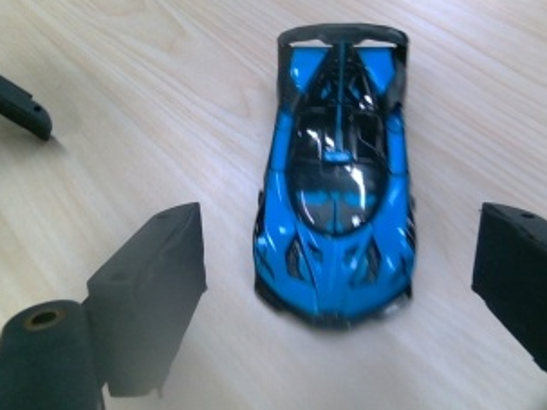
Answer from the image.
Q1. is the car over 0.037 metres wide
(Y/N)
A1. Y

Q2. Find the distance between the car and the camera. Round it.
A2. about 0.16 metres

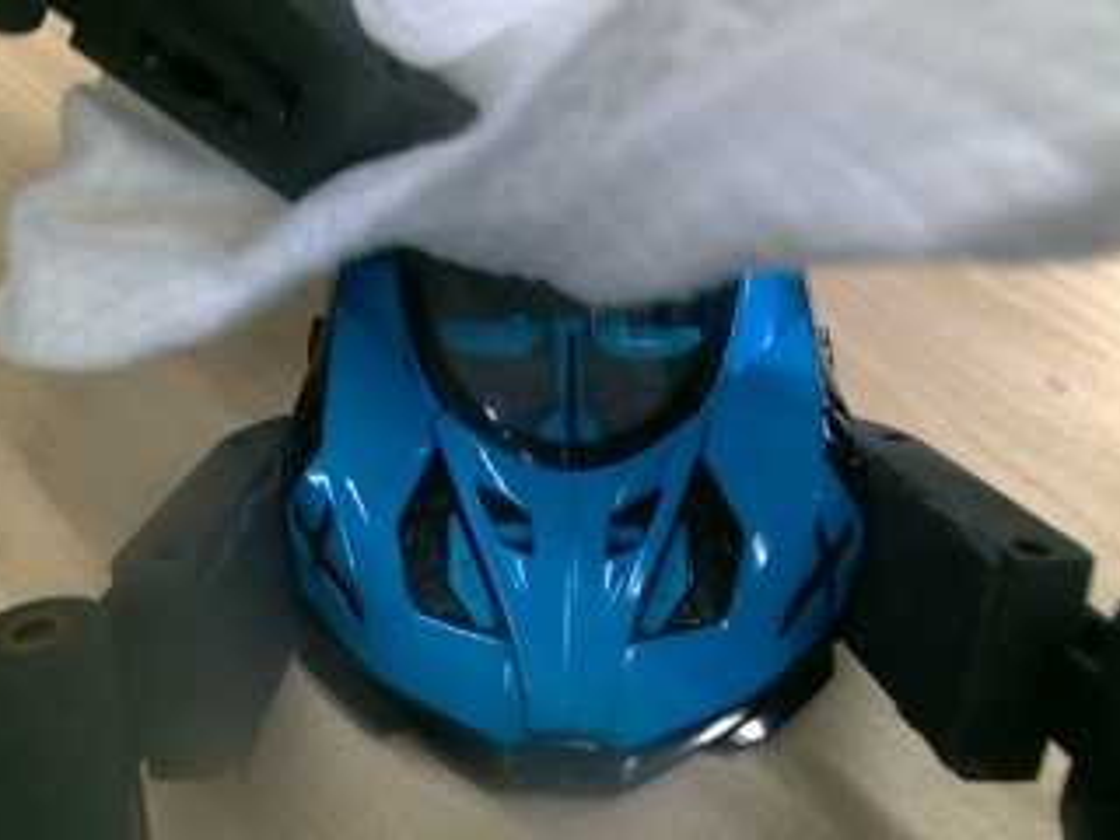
Q3. is the blue toy car over 0.02 metres wide
(Y/N)
A3. Y

Q4. Find the distance between the blue toy car and the camera. Round it.
A4. about 0.08 metres

